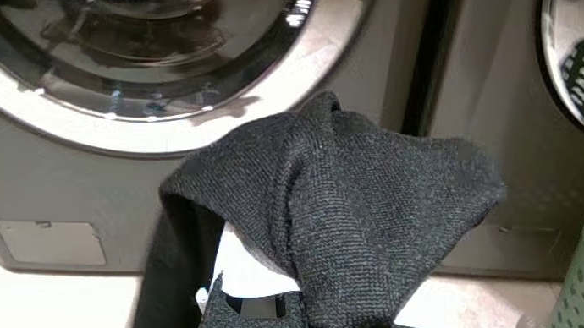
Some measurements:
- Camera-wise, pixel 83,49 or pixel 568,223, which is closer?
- Pixel 83,49.
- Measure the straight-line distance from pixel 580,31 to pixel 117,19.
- About 0.506 m.
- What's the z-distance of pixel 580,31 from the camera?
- About 0.615 m.
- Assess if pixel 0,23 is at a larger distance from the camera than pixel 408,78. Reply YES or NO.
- NO.
